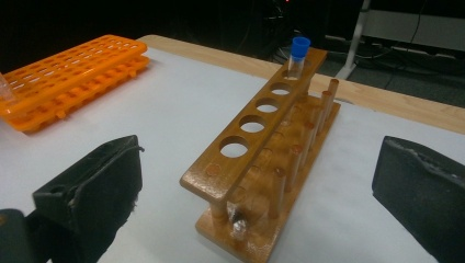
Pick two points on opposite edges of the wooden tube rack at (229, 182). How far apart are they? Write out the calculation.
Physical span: about 16.9 cm
Edge pixels: (213, 241), (291, 80)
Apparent span = sqrt((291 - 213)^2 + (241 - 80)^2) = 179 px
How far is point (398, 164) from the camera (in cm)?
7.4
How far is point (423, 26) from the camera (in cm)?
128.9
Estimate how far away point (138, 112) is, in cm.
36.4
